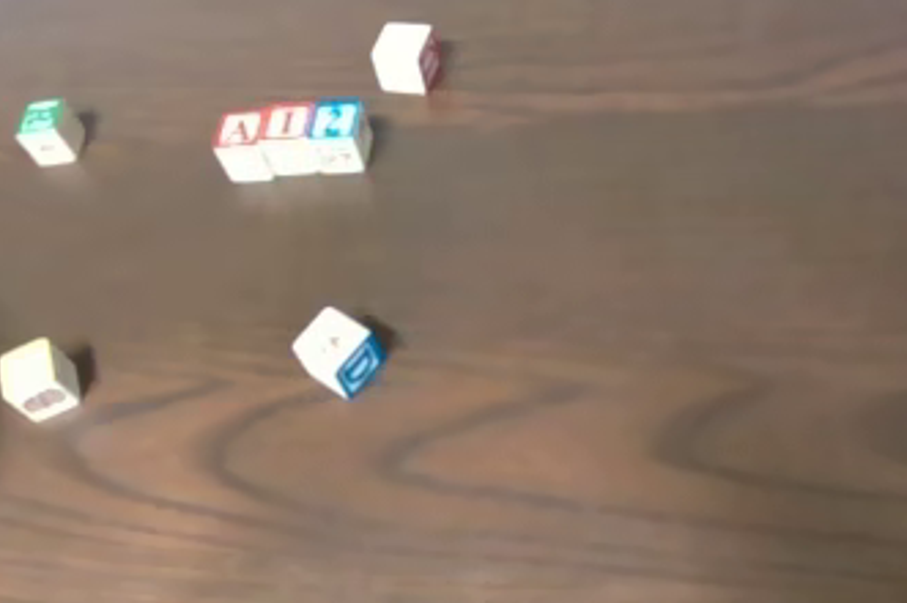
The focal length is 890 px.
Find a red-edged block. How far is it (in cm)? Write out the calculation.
Pixel: (239, 135)
Opposite edges: (237, 114), (246, 181)
Span in the image = √((246 - 237)² + (181 - 114)²) = 68 px
Physical span ≈ 4.1 cm
Distance = focal length × physical span / span in the image = 890 × 4.1 / 68 = 53.7 cm
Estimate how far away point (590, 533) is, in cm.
40.9
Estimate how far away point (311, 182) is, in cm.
55.1
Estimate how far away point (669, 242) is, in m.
0.471
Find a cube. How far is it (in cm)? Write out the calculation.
Pixel: (338, 346)
Opposite edges: (311, 326), (370, 379)
Span in the image = √((370 - 311)² + (379 - 326)²) = 79 px
Physical span ≈ 4.1 cm
Distance = focal length × physical span / span in the image = 890 × 4.1 / 79 = 46.2 cm
